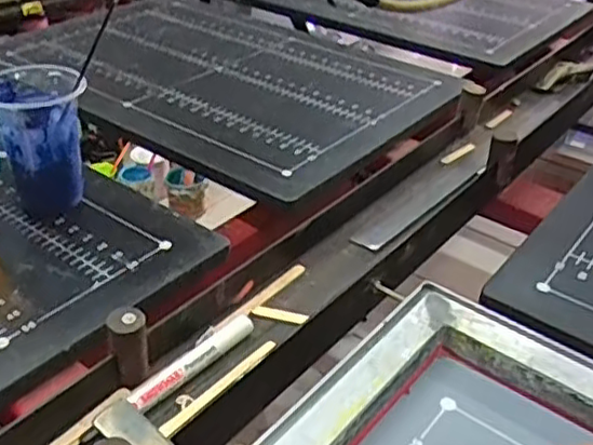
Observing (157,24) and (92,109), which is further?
(157,24)

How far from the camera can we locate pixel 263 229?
72.6cm

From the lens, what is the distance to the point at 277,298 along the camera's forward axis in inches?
22.09

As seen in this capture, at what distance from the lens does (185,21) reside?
1.15m

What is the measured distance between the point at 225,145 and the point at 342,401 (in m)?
0.41

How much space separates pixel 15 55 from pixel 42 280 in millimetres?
568

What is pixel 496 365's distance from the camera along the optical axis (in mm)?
490

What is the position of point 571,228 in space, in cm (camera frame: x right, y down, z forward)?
(26.0, 0.6, 66.3)

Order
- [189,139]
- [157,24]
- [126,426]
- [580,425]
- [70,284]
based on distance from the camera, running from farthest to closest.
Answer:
[157,24]
[189,139]
[70,284]
[580,425]
[126,426]

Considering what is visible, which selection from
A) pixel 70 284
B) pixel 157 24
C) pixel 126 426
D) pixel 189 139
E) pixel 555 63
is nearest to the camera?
pixel 126 426

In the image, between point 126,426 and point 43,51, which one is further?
point 43,51

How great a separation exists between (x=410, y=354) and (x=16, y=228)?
0.37m

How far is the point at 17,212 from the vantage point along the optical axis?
25.89 inches

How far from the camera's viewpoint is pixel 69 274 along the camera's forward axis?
0.58 meters

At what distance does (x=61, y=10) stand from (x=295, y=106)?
1722mm

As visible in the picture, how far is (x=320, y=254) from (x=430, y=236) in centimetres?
11.5

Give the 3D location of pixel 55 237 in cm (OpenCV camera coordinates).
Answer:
(-21.5, 1.3, 62.3)

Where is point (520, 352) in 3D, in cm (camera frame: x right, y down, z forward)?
(15.2, 8.9, 47.9)

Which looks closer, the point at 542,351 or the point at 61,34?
the point at 542,351

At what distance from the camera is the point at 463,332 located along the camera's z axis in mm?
500

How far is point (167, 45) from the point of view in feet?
3.45

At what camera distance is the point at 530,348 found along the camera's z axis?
48.2 cm

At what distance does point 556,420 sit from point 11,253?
0.45 m
